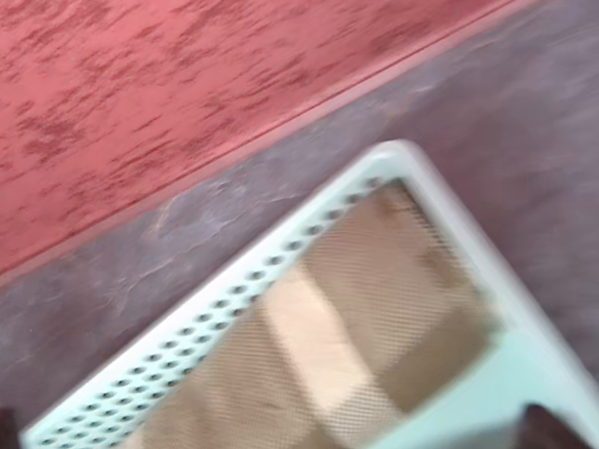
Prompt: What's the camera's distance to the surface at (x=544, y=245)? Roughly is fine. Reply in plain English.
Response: Its depth is about 325 millimeters.

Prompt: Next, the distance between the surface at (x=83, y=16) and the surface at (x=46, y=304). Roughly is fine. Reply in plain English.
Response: I get 335 millimeters.

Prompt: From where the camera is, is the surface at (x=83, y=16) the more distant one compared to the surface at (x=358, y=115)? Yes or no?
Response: no

